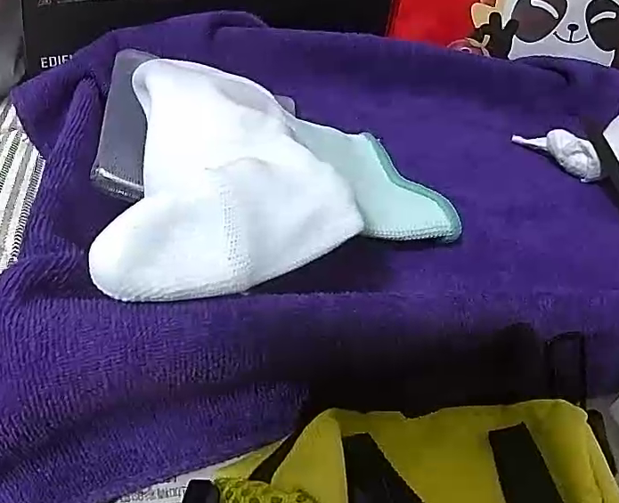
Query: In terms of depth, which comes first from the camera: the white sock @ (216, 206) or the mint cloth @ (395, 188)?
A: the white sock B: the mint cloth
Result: A
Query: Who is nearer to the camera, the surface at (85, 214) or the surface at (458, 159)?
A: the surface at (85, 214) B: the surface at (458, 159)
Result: A
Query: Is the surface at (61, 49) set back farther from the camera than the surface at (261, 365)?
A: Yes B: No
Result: A
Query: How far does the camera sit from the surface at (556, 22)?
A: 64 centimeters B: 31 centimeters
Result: B
